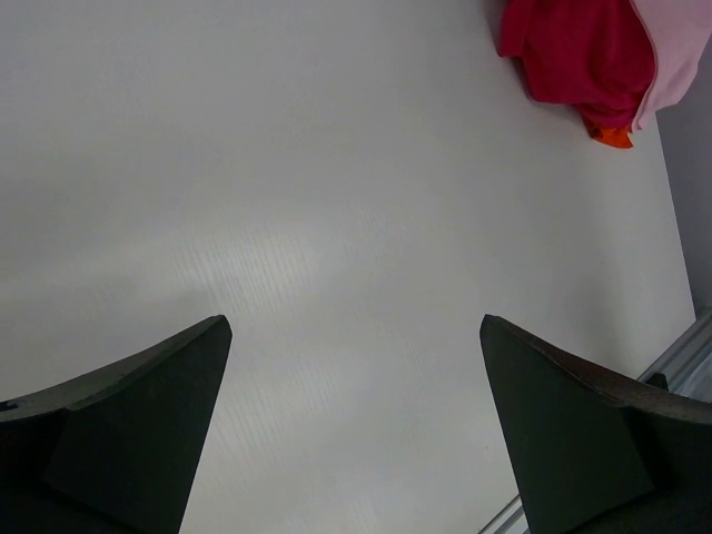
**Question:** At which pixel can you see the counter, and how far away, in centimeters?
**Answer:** <277, 167>, 34 cm

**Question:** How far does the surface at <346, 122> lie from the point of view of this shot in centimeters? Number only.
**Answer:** 38

